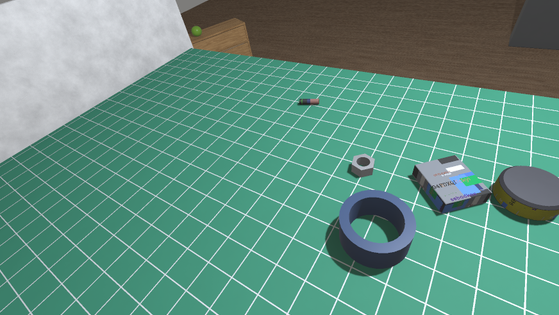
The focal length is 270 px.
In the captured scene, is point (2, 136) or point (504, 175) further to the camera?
point (2, 136)

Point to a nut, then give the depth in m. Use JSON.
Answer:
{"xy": [364, 161], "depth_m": 0.522}

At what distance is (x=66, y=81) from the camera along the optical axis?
79.7 cm

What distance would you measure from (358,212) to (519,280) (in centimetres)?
21.5

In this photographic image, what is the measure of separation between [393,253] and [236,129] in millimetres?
453

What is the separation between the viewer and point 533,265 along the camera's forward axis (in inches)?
14.07

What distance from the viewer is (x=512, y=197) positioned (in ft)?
1.30

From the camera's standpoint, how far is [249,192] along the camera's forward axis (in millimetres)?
522

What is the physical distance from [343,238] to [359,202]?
0.06 metres

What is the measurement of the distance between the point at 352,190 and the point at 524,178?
255 mm

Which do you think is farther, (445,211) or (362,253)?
(445,211)

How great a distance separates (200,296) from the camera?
1.297 feet

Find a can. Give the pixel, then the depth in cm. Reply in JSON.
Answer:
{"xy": [531, 192], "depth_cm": 39.4}

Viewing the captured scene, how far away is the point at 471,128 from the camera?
1.810ft

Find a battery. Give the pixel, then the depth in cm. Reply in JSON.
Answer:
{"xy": [309, 101], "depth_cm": 69.0}

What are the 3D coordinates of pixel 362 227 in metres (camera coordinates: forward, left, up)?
(0.433, -0.133, -0.112)

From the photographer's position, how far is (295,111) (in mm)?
687

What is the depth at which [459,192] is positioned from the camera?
422 millimetres

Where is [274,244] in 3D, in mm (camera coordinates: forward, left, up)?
(436, 9, -140)

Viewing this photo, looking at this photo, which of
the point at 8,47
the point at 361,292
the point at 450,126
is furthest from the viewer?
the point at 8,47
